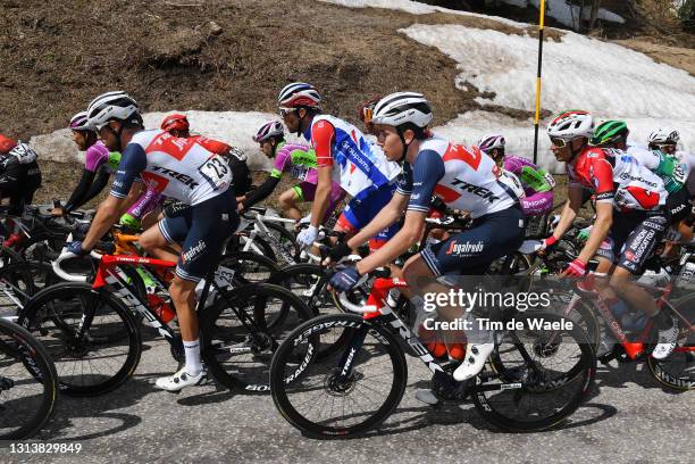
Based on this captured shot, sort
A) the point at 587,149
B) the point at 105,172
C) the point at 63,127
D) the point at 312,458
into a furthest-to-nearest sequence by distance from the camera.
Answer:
the point at 63,127 → the point at 105,172 → the point at 587,149 → the point at 312,458

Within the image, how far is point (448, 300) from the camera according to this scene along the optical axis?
508 centimetres

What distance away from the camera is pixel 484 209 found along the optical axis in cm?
512

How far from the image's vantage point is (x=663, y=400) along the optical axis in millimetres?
5578

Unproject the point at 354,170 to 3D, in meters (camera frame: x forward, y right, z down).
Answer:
(7.13, 0.07, -0.63)

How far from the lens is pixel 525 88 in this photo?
16.5 m

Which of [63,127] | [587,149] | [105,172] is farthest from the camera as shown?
[63,127]

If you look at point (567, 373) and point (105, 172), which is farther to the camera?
point (105, 172)

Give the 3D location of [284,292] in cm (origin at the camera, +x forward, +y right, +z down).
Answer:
(559, -50, 48)

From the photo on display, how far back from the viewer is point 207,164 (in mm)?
5562

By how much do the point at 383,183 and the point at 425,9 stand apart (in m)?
13.4

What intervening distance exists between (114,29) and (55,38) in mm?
1281

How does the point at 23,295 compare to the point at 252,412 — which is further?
the point at 23,295

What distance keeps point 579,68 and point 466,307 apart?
1425 cm

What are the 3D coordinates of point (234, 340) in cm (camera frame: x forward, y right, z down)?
(574, -92, 89)

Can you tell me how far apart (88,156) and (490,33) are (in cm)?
1302

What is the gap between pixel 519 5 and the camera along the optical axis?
80.4 ft

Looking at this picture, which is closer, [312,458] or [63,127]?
[312,458]

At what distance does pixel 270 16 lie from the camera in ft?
57.4

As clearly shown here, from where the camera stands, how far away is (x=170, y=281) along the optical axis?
592 centimetres

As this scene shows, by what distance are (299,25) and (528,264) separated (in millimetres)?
10931

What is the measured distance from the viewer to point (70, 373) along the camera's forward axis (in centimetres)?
574

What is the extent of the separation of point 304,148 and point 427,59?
922cm
